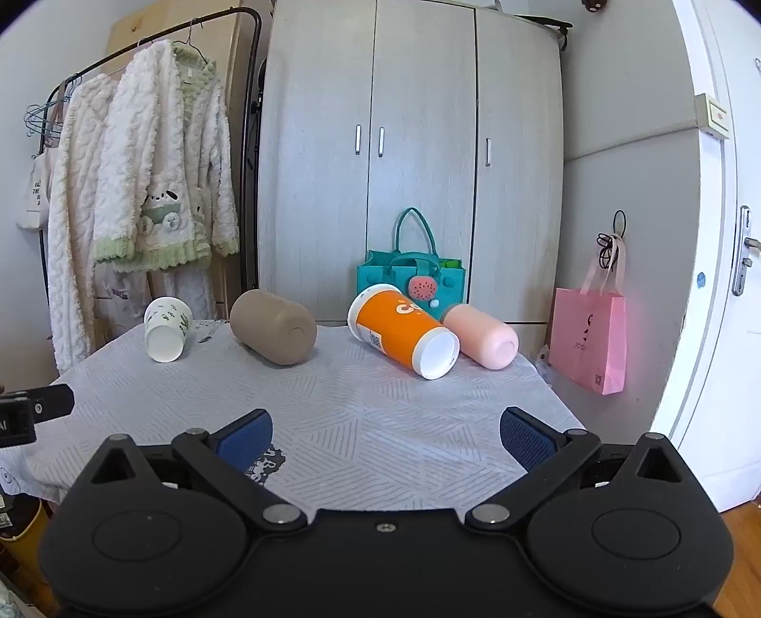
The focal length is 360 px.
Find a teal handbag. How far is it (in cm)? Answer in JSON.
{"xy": [414, 281], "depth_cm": 93.1}
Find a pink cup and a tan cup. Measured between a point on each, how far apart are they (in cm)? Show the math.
Pink cup: at (481, 335), depth ≈ 41.4 cm
Tan cup: at (274, 327), depth ≈ 37.7 cm
Offset across the image ≈ 23.7 cm
Depth offset = 41.4 − 37.7 = 3.7 cm
Total distance = √(offset across the image² + depth offset²) = √(23.7² + 3.7²) = 24.0 cm
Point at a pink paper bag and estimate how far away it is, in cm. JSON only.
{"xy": [590, 340], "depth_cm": 86.9}
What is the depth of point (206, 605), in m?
0.034
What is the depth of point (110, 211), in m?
0.577
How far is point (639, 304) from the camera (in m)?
0.748
